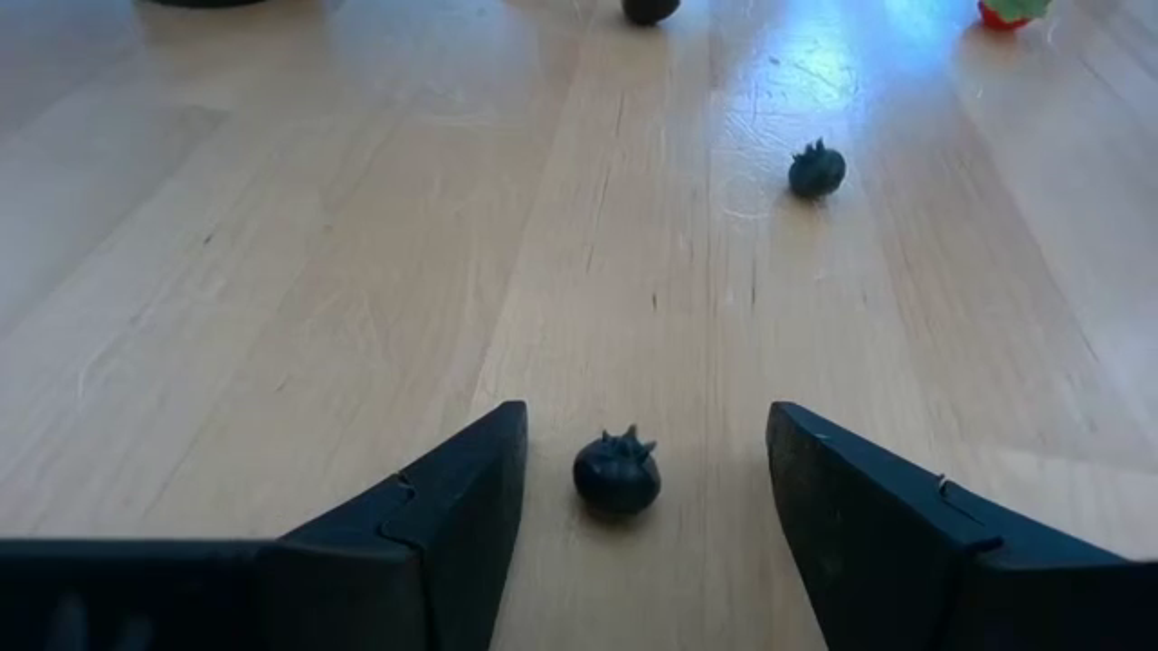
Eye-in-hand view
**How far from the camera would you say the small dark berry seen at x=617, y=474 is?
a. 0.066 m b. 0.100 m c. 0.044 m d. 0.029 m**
b. 0.100 m

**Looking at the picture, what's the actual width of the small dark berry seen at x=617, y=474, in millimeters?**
15 mm

